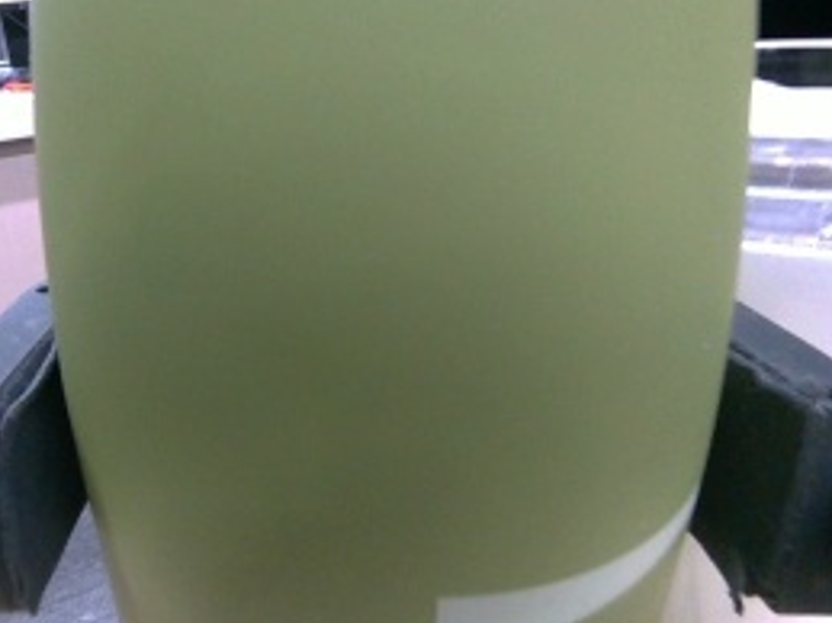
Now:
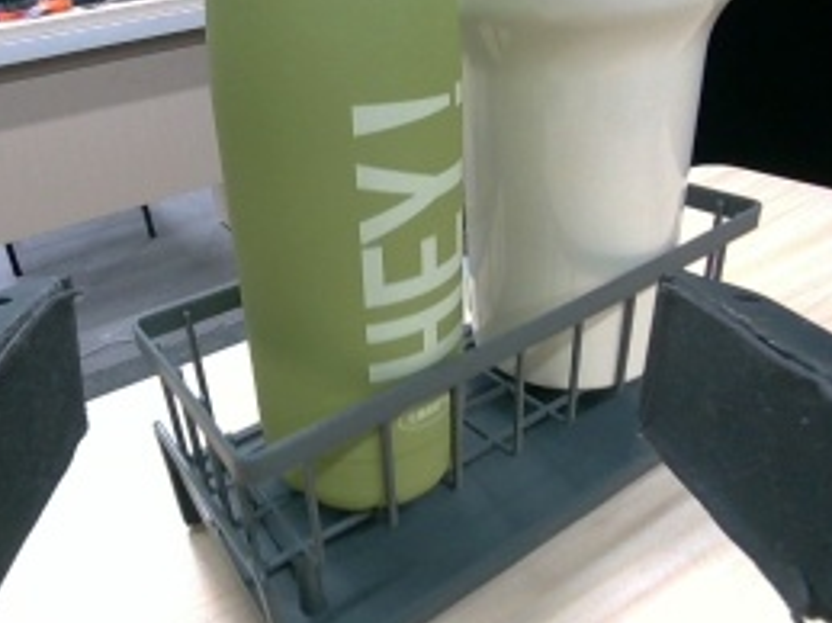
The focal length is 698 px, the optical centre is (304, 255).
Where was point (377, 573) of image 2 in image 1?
out of view
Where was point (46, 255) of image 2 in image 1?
hidden
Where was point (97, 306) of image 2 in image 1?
hidden
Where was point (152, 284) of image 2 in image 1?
hidden
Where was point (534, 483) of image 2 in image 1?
out of view
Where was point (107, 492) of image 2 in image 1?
out of view
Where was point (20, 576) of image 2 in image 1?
out of view
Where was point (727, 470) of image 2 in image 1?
on the gripper
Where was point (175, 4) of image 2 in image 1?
hidden
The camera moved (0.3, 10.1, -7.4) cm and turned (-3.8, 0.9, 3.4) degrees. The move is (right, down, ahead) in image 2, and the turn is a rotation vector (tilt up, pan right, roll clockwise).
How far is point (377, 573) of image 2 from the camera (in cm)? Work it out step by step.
Match in image 1: out of view, so can't triangulate
Depth ≈ 23.8 cm
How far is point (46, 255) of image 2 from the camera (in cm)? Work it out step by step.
Match in image 1: hidden, so can't triangulate
Depth ≈ 220.0 cm
